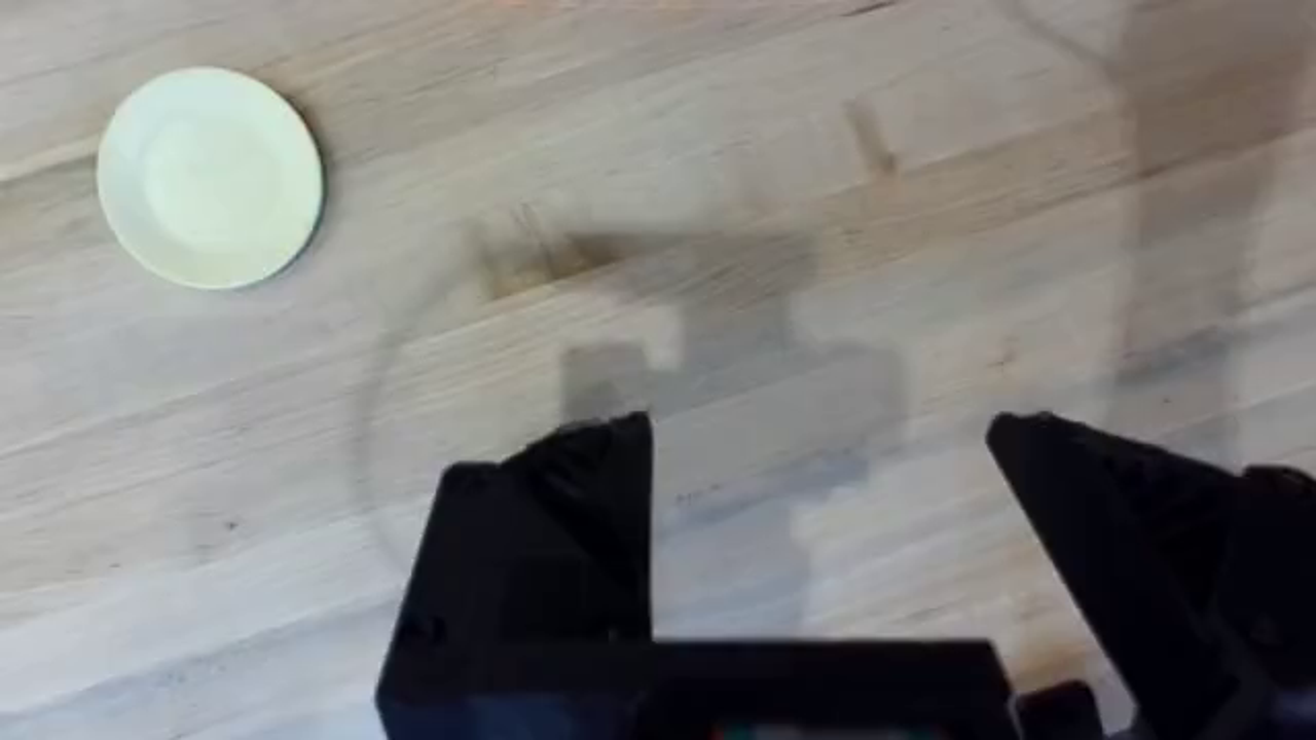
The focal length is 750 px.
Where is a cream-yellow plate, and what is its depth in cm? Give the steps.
Pixel: (212, 177)
Endpoints: (95, 177), (323, 177)
Apparent size = 323 − 95 = 228 px
Actual size ≈ 12.0 cm
Depth = focal length × actual size ÷ apparent size = 750 × 12.0 ÷ 228 = 39.5 cm
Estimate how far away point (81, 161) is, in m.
0.40
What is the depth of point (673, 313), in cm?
41.9
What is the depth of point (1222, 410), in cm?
43.7
